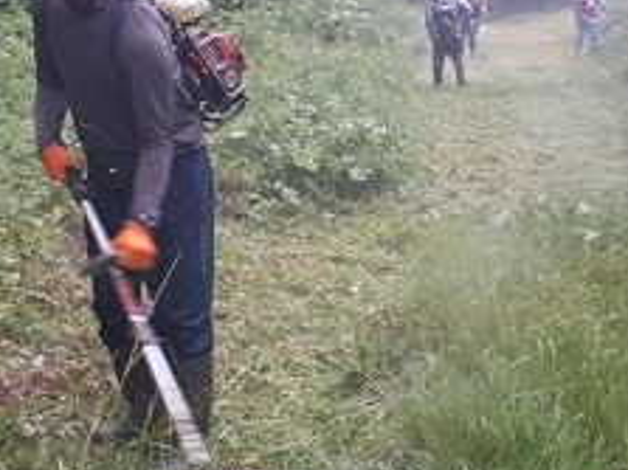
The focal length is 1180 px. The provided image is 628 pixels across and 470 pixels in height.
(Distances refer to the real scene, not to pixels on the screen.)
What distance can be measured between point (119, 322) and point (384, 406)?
37.6 inches

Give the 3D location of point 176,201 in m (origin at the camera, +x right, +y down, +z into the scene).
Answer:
(-0.44, -0.11, 3.95)

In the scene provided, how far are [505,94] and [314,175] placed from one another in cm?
658

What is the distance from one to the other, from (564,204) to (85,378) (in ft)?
10.9

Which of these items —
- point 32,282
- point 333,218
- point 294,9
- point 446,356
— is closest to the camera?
point 446,356

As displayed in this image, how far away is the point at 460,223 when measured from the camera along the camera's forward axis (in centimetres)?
703

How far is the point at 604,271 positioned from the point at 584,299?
0.50 metres

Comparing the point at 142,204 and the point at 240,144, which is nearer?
the point at 142,204

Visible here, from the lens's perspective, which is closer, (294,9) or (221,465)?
(221,465)

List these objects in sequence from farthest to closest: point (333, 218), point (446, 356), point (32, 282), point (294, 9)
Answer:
point (294, 9), point (333, 218), point (32, 282), point (446, 356)

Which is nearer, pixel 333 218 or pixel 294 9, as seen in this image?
pixel 333 218

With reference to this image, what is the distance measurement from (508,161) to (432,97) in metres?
3.96

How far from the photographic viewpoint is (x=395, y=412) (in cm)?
406

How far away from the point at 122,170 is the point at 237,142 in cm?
405

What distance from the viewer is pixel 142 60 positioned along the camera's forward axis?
366 centimetres

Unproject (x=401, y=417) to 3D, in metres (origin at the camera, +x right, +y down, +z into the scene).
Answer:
(0.29, 0.61, 3.92)

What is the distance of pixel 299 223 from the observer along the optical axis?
720 centimetres

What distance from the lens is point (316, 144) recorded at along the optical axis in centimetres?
812

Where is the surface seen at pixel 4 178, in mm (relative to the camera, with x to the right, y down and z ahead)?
(-1609, -301, 6490)

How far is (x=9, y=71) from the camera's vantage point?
30.5ft

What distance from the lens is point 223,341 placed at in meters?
5.05

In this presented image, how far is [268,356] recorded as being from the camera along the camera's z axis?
194 inches

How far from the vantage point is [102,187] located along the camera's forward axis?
4028 mm
